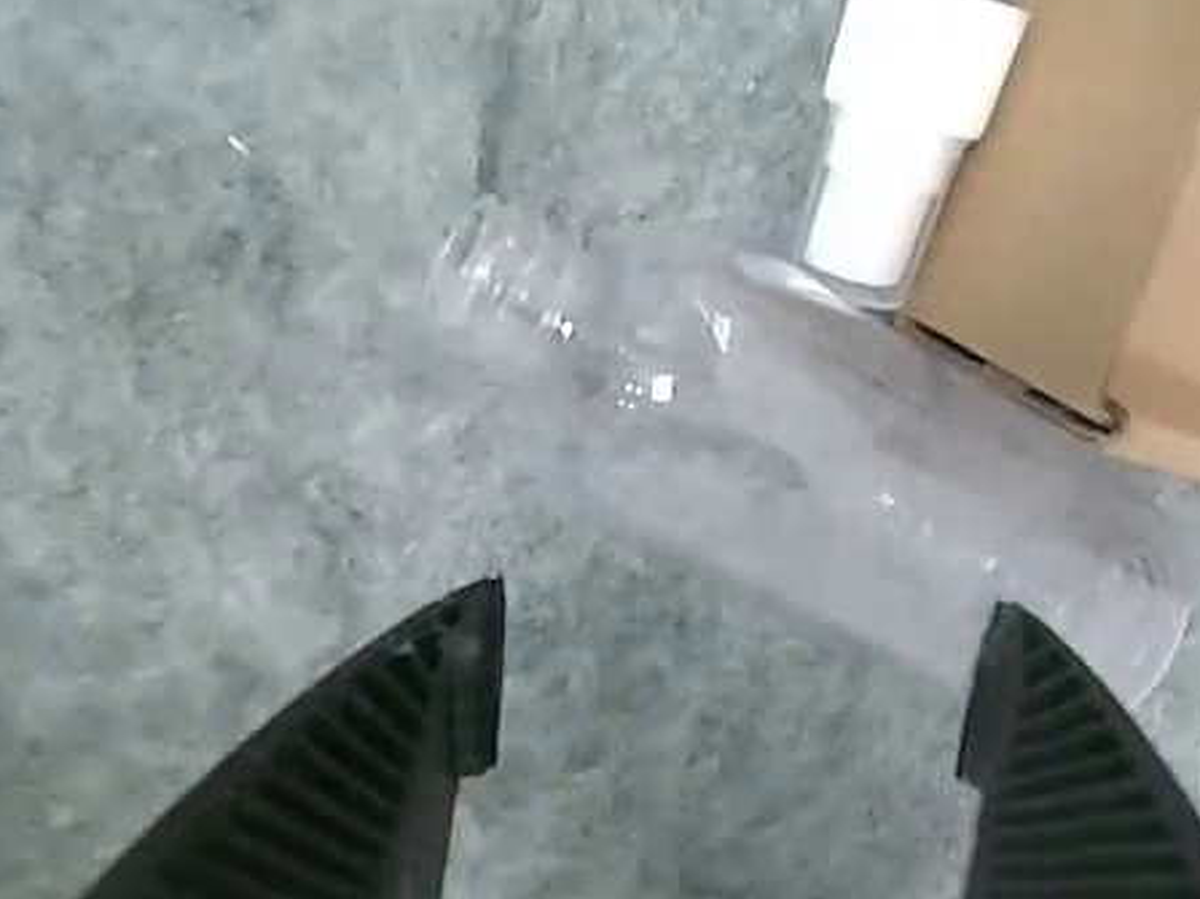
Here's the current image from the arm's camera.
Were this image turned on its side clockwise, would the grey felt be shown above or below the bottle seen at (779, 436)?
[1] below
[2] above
2
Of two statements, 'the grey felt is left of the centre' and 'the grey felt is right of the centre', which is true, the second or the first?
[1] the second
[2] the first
2
